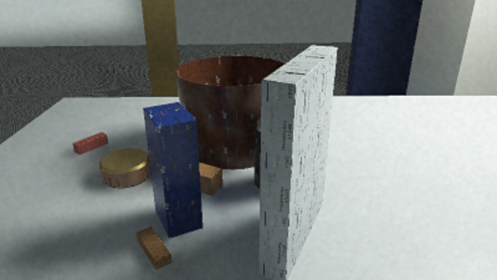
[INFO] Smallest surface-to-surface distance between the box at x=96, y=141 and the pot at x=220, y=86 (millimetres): 170
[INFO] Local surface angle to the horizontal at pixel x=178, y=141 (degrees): 90
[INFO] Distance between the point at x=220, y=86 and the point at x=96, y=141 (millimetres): 316
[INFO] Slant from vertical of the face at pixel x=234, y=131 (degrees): 6
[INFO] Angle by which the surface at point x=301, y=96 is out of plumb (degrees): 0
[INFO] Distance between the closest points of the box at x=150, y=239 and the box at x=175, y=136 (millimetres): 15
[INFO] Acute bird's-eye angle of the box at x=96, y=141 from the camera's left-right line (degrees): 52
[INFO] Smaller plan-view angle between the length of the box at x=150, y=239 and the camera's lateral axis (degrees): 54
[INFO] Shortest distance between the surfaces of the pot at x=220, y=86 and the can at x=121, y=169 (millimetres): 79
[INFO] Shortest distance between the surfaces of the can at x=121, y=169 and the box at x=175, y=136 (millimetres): 77
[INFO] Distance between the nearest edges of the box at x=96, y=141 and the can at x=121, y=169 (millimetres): 97
